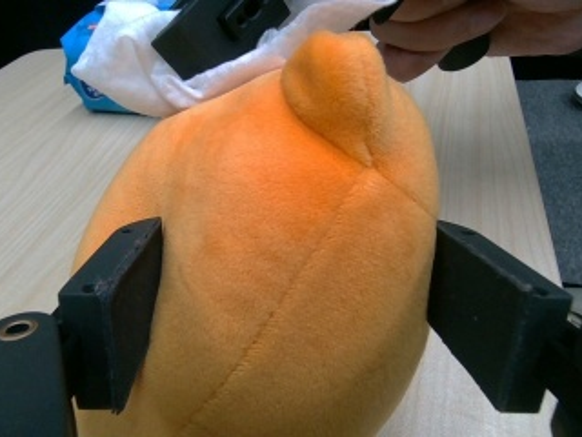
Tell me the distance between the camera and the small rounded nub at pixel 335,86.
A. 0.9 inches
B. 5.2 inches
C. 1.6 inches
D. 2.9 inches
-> D
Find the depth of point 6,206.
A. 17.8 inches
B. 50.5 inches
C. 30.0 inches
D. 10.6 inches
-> D
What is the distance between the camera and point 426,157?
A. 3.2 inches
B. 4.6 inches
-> A
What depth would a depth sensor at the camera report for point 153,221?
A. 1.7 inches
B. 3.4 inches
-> B
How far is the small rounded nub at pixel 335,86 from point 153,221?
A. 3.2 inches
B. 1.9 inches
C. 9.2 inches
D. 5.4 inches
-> B
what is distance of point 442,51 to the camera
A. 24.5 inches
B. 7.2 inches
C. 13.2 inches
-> B
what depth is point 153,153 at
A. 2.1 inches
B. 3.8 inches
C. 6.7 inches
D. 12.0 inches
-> B
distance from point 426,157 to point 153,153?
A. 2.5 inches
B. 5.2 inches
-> A
